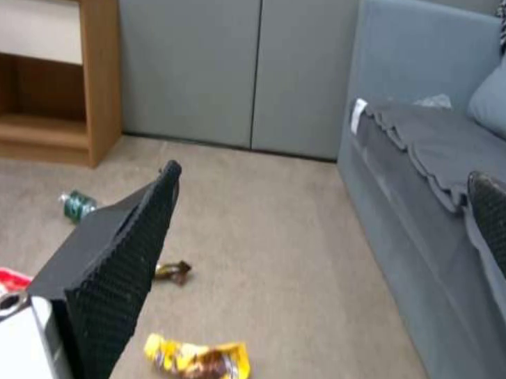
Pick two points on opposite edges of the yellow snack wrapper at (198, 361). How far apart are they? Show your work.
Real size: about 18.6 cm
Opposite edges: (146, 356), (250, 367)
Size in pixels = sqrt((250 - 146)^2 + (367 - 356)^2) = 105 px
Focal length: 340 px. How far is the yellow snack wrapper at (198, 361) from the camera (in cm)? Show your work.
Distance = focal length * real size / size in pixels = 340 * 18.6 / 105 = 60.2 cm
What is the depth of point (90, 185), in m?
1.086
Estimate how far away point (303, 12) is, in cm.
139.9
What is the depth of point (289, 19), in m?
1.404
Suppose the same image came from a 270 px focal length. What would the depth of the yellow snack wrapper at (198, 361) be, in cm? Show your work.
Distance = focal length * real size / size in pixels = 270 * 18.6 / 105 = 47.8 cm
